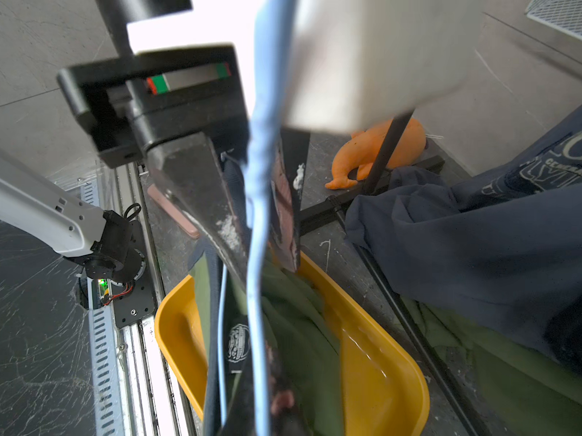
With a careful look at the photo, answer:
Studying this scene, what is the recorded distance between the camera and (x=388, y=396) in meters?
0.376

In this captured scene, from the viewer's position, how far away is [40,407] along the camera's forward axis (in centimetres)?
34.0

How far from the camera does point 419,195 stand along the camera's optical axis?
43.2cm

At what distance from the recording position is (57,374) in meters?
0.362

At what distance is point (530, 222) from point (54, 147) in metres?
0.787

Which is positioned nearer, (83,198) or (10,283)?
(10,283)

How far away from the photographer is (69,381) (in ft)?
1.178

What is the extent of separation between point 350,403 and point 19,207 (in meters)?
0.489

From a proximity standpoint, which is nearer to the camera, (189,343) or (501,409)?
(501,409)

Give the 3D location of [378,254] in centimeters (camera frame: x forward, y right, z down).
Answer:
(45.4, 15.2, 6.0)

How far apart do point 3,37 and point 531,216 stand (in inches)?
27.91

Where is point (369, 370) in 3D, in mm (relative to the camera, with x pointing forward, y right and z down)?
(394, 119, 222)

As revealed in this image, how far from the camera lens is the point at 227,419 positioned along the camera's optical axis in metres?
0.066

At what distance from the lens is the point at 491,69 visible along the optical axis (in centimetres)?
52.1

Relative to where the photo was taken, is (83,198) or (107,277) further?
(83,198)

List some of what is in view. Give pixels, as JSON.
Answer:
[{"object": "orange toy", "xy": [373, 149]}]

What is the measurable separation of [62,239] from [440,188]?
0.583 meters

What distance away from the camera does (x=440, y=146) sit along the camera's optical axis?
2.176 ft
